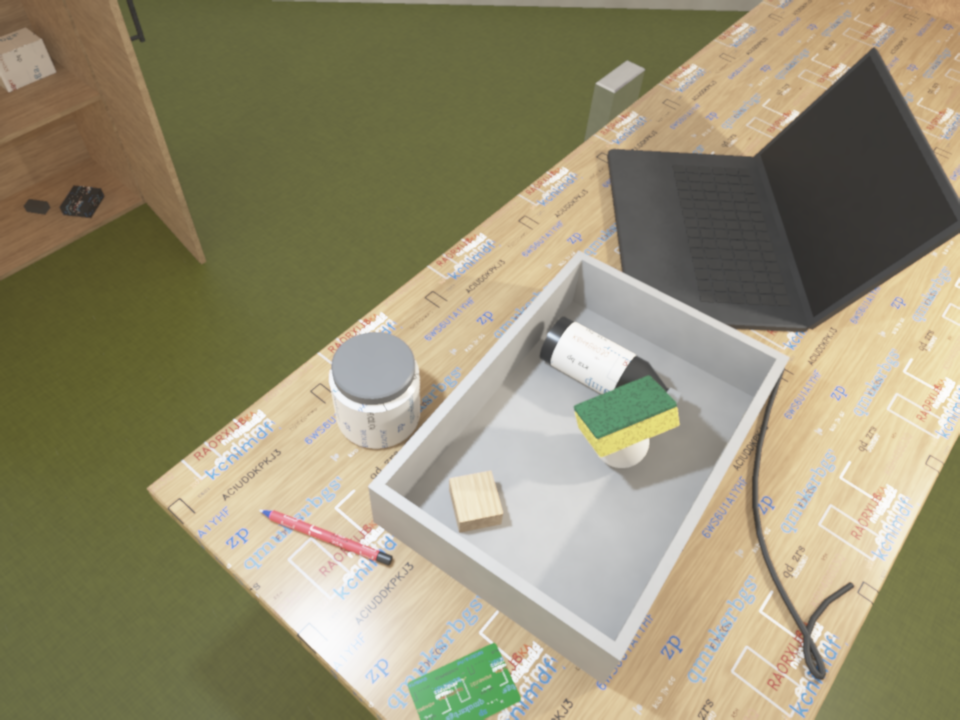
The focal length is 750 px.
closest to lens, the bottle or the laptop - The bottle
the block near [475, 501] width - 45 mm
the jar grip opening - 86 mm
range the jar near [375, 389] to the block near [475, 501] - 145 mm
